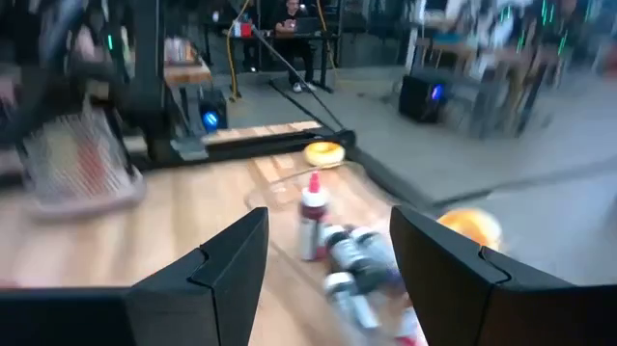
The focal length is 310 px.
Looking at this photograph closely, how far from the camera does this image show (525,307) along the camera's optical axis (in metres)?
0.05

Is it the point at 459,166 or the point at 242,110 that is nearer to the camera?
the point at 459,166

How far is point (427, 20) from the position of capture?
11.417 feet

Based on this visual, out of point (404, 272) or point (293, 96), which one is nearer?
point (404, 272)

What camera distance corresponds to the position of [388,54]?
5.21 m

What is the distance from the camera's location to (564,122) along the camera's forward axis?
3.81 meters

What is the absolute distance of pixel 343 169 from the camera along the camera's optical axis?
25.73 inches

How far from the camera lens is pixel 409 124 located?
3.59 meters

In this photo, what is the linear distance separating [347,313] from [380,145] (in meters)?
2.83

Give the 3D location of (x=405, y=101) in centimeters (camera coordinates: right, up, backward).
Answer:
(112.8, 83.5, -368.0)

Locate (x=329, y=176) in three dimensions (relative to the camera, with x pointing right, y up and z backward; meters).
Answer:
(0.042, -0.008, -0.626)

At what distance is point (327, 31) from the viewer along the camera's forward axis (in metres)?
4.57

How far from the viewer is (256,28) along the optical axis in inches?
163.29

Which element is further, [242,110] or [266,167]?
[242,110]

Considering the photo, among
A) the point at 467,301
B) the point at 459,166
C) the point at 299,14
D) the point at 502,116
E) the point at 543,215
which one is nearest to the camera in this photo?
the point at 467,301

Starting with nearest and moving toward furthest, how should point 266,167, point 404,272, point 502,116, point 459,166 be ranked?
point 404,272 → point 266,167 → point 459,166 → point 502,116

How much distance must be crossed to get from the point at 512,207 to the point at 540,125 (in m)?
2.21

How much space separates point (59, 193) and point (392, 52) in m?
5.45

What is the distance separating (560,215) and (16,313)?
2697mm

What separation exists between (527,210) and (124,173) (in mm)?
2432

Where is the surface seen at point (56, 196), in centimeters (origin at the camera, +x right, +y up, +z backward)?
(-37.5, -3.4, -46.2)

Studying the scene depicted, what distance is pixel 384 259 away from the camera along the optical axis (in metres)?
0.38

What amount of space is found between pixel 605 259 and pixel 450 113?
7.080 feet
